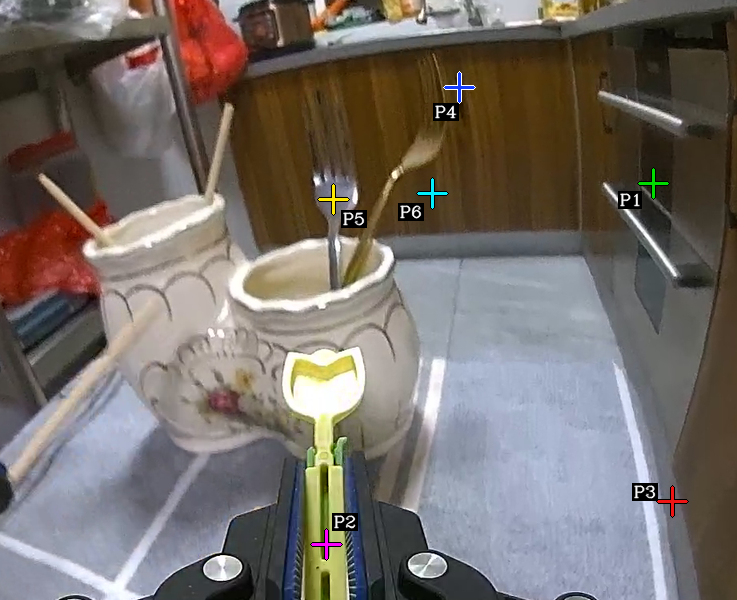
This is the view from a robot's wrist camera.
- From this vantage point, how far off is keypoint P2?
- 99 millimeters
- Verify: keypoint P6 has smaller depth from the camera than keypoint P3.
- no
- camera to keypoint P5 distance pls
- 260 millimeters
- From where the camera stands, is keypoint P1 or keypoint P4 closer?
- keypoint P1
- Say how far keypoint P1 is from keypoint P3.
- 544 millimeters
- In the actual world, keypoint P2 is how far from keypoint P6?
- 1627 millimeters
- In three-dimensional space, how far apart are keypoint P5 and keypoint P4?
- 1398 millimeters
